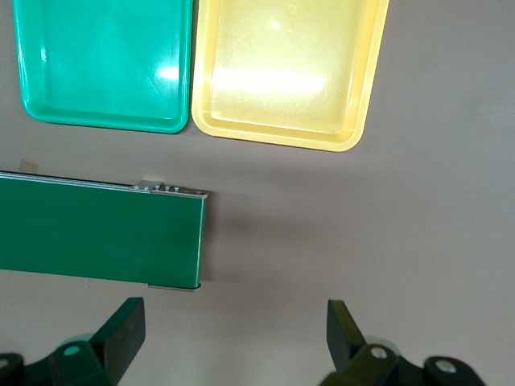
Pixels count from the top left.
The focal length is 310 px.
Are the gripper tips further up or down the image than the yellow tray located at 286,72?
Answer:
Down.
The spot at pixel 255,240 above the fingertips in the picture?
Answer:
Yes.
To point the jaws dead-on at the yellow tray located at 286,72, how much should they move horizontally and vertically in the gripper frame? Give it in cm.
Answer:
Right by 5.7 cm; up by 21.0 cm.
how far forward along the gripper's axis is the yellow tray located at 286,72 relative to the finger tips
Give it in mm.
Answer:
346 mm.
